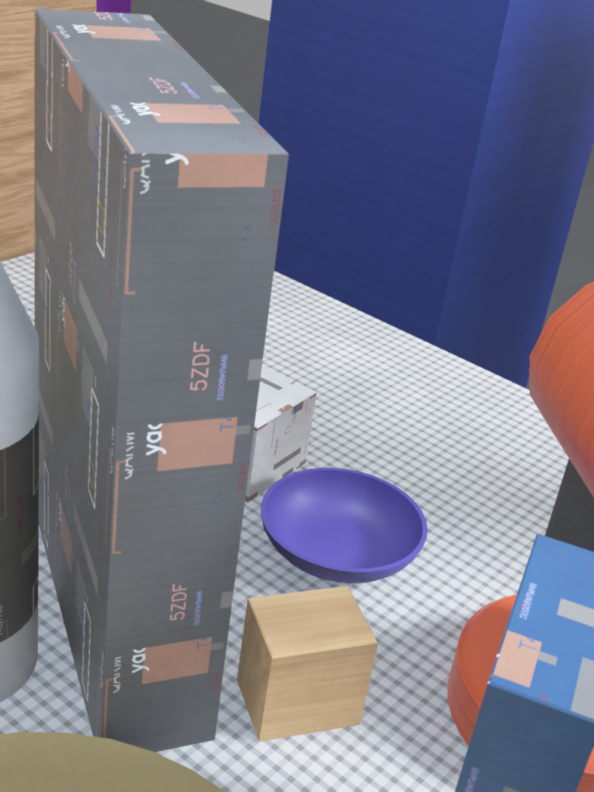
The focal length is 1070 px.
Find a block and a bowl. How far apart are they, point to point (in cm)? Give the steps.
Block: pixel (305, 662), depth ~ 50.5 cm
Bowl: pixel (343, 524), depth ~ 67.9 cm
Gap across the image ~ 5.1 cm
Depth gap = 67.9 - 50.5 = 17.4 cm
Total distance = sqrt(gap across the image**2 + depth gap**2) = sqrt(5.1**2 + 17.4**2) = 18.1 cm
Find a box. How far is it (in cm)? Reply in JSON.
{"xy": [146, 360], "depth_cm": 39.5}
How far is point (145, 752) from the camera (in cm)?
48.3
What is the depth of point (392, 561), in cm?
64.8
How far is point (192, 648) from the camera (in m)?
0.484
